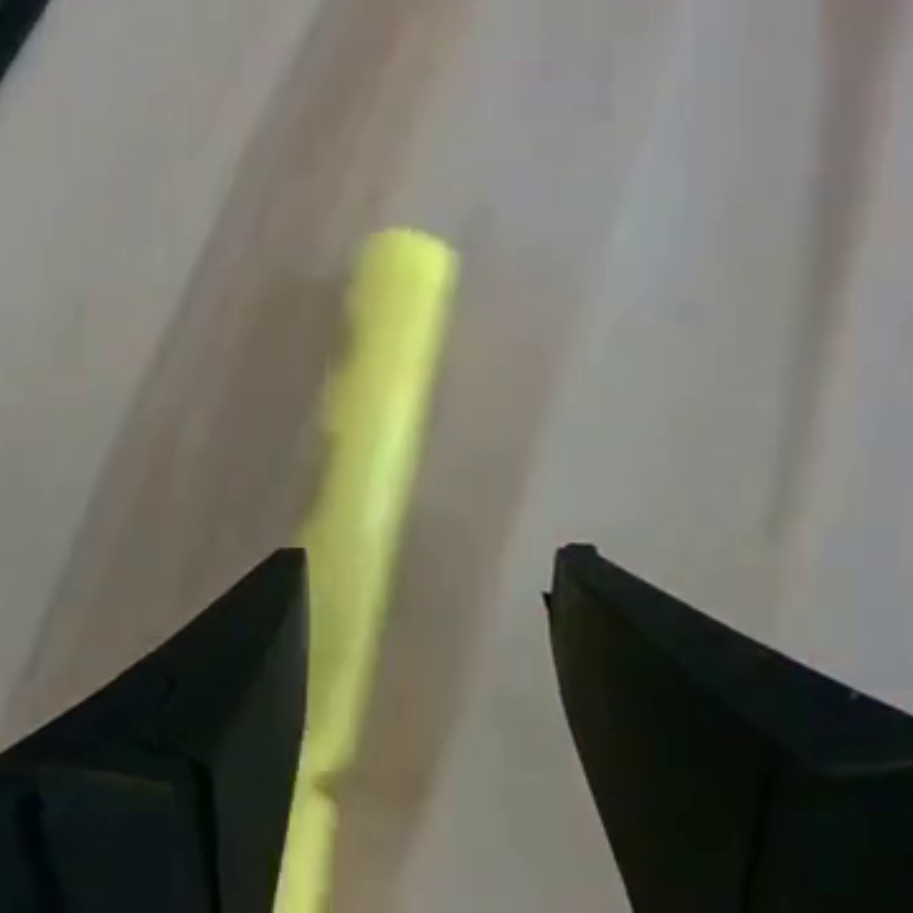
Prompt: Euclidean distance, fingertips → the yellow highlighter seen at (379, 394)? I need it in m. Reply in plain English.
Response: Measured from the fingertips, the yellow highlighter seen at (379, 394) is 0.048m away.

